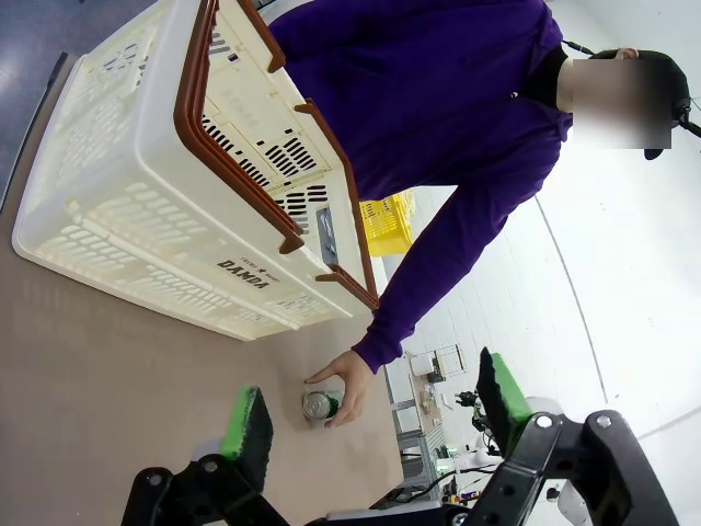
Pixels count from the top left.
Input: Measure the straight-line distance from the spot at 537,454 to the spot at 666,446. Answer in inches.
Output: 196.9 in
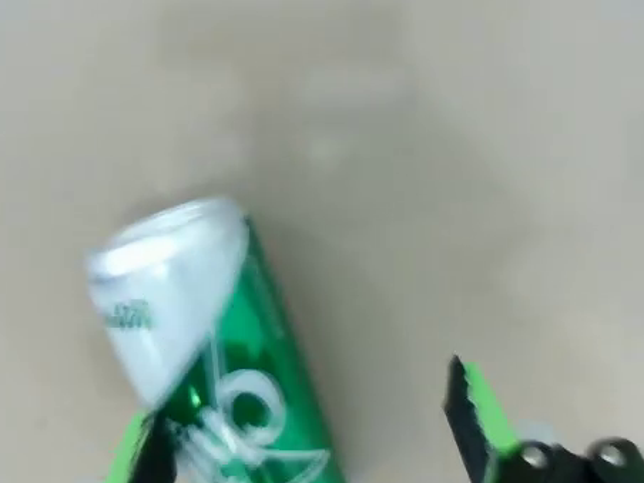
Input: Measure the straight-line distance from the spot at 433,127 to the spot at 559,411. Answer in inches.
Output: 5.0 in
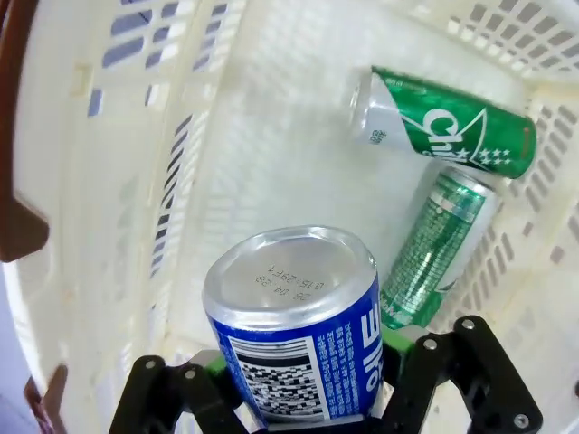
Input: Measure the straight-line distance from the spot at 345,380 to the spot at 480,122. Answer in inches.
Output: 6.9 in
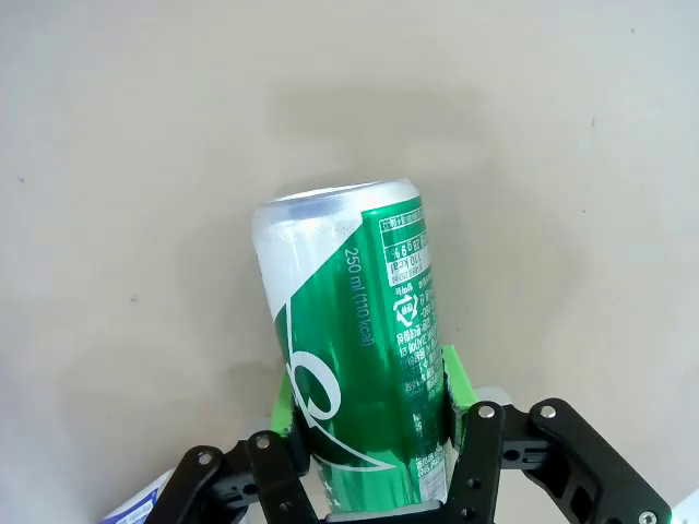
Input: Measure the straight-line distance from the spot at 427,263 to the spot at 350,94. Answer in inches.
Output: 2.7 in
